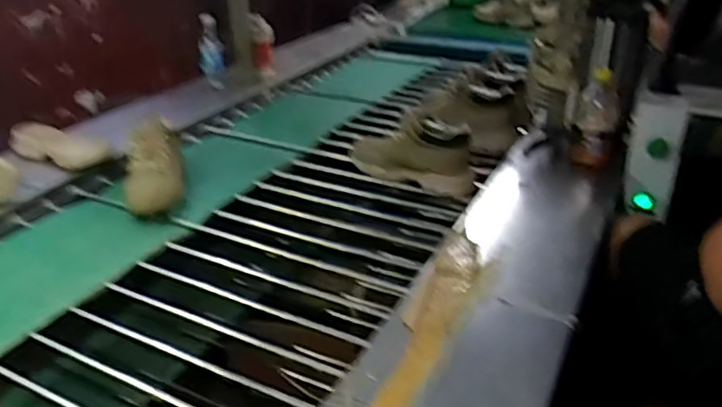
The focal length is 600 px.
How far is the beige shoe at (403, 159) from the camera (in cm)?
128.5
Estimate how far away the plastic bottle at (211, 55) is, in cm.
182.2
